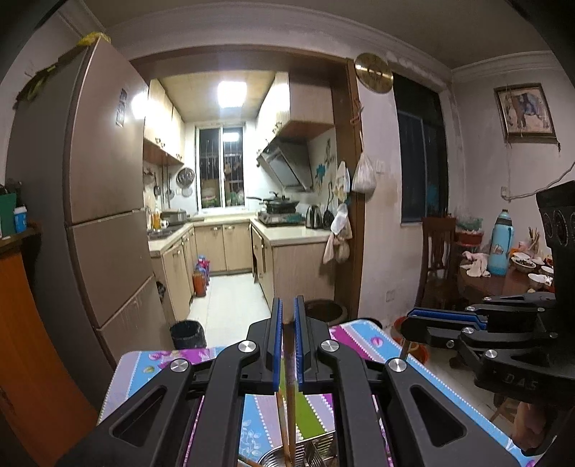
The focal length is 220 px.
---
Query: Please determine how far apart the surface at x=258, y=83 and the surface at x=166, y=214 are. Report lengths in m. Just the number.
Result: 1.92
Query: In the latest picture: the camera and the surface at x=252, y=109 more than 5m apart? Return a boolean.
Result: False
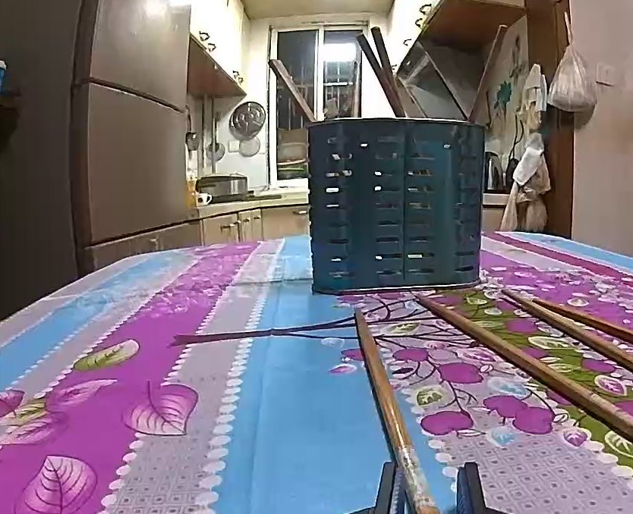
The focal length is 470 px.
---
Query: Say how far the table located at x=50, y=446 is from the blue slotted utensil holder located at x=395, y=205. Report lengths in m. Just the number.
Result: 0.29
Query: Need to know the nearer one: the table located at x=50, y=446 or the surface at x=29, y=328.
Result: table located at x=50, y=446
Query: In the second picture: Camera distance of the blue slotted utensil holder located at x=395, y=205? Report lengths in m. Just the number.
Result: 0.37
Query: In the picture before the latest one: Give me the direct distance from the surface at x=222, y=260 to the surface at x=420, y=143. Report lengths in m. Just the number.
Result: 2.77
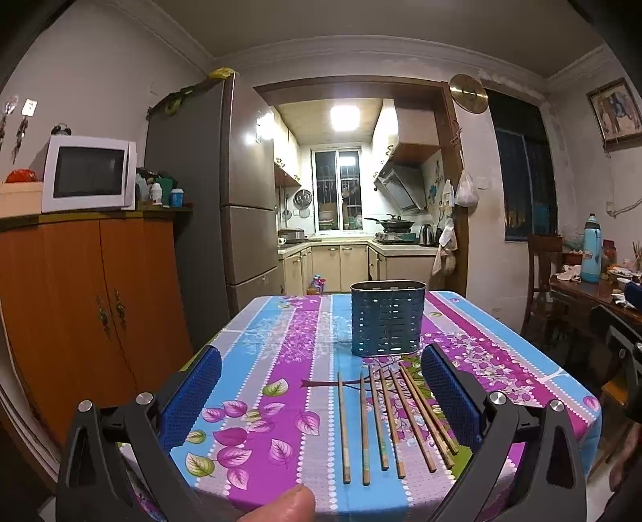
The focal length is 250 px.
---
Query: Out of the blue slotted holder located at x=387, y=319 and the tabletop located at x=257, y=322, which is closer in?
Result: blue slotted holder
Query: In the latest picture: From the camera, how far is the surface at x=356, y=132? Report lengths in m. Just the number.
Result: 3.03
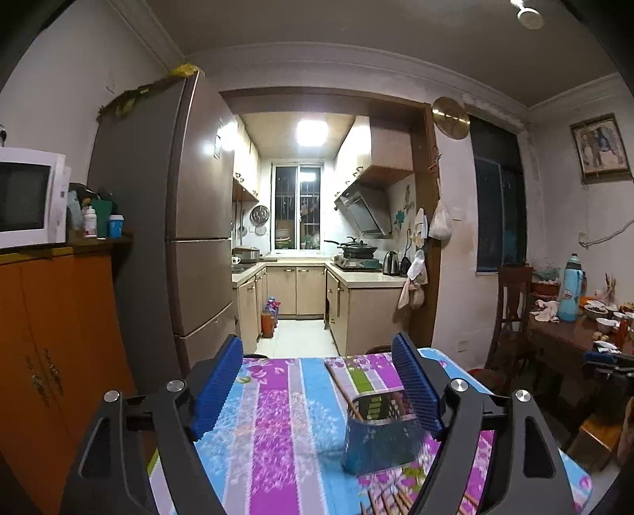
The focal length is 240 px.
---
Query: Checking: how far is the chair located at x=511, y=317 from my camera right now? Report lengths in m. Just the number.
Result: 1.54
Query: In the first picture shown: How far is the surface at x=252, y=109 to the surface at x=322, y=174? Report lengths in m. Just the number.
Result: 1.64
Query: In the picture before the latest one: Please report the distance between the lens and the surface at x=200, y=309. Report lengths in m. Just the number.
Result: 1.09
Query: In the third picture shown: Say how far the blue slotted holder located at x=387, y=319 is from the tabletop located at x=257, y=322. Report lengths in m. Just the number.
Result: 0.39
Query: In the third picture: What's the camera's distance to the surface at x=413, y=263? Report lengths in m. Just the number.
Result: 1.85
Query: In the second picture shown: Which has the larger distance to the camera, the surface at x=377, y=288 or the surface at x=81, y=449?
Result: surface at x=377, y=288
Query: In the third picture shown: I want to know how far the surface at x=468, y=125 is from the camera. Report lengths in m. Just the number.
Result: 1.35
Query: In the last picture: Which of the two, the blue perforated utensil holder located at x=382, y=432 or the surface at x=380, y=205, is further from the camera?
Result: surface at x=380, y=205
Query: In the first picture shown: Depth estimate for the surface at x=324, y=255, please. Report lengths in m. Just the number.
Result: 1.60
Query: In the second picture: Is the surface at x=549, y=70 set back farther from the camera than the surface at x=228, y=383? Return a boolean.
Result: True
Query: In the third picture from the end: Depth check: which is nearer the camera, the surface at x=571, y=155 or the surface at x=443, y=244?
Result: surface at x=443, y=244
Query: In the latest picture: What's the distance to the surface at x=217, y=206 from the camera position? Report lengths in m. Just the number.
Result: 1.05
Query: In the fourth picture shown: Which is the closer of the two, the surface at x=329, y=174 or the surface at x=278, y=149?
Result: surface at x=278, y=149
